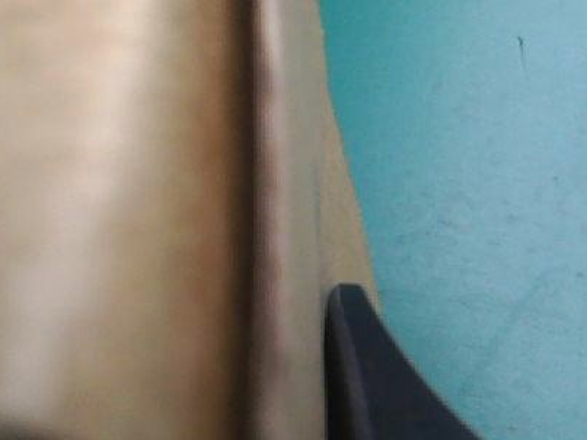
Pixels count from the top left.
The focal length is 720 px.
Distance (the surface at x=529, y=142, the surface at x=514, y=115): 1.0 cm
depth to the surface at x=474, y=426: 20.7 cm
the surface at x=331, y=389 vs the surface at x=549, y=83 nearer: The surface at x=331, y=389
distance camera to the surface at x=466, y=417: 20.9 cm
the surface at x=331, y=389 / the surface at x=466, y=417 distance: 12.1 cm
